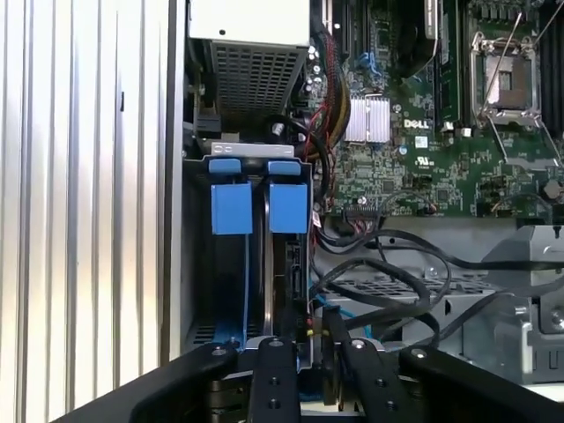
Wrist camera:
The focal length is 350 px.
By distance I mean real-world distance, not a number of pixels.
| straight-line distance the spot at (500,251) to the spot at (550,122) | 7 in. |
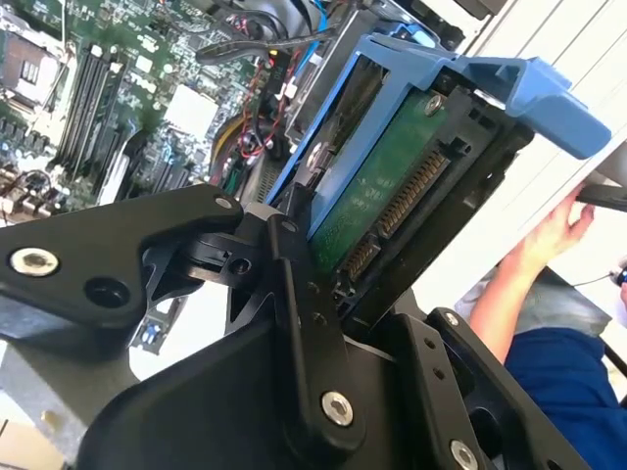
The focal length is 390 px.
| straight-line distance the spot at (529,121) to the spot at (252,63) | 14 in. |
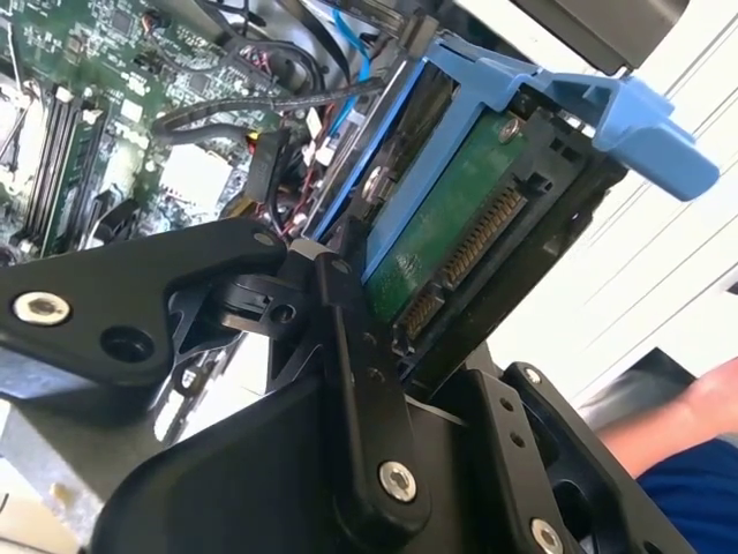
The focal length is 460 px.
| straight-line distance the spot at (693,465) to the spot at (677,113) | 25 in. |
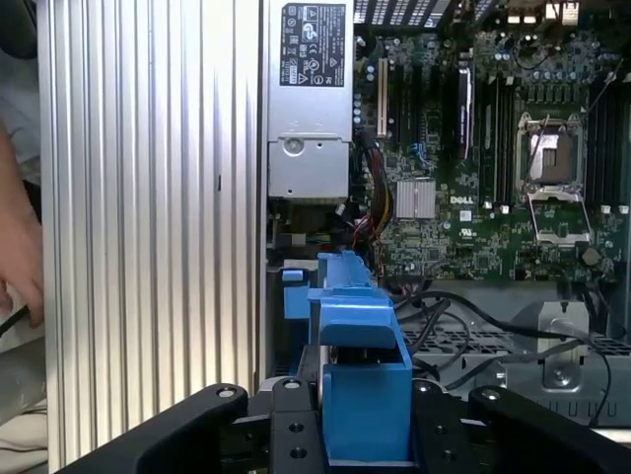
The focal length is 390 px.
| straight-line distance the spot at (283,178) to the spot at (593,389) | 14 in. |
